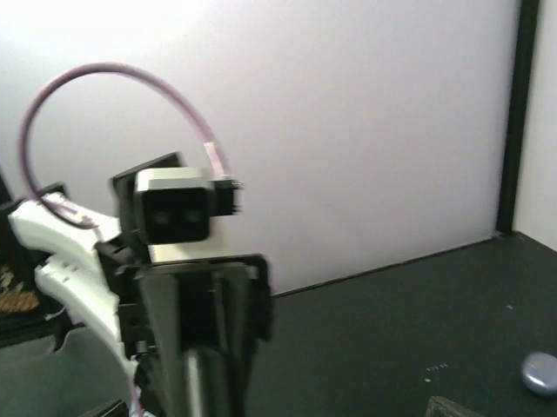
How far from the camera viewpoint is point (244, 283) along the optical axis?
226 mm

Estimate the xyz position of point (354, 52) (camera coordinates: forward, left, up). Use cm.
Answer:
(69.1, -13.9, 28.5)

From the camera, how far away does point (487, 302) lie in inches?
26.49

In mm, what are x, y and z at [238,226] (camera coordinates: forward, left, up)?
(762, 81, -36)

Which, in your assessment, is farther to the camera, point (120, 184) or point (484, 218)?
point (484, 218)

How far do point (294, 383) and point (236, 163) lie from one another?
39.4 centimetres

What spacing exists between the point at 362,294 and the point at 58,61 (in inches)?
26.56

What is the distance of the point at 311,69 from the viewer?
685 millimetres

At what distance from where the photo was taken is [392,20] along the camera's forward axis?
68.5cm

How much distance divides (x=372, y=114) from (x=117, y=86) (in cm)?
47.1

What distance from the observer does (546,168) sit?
2.526 ft

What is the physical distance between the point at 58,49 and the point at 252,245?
1.597 ft

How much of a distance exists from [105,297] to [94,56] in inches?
15.51

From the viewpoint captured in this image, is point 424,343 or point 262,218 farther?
point 262,218

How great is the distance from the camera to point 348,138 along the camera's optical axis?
747 millimetres

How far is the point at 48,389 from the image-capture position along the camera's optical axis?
62.4 centimetres

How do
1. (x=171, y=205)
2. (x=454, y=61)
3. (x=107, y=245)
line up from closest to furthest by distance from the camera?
1. (x=171, y=205)
2. (x=107, y=245)
3. (x=454, y=61)

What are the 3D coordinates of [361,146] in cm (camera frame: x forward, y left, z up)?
(75.9, -16.5, 12.4)

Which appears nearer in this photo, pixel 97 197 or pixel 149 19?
pixel 149 19

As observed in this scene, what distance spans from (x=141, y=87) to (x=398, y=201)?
0.561 meters

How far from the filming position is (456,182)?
33.02 inches

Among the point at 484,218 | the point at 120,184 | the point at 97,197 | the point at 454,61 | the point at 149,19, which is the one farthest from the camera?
the point at 484,218

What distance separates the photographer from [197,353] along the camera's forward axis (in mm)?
187
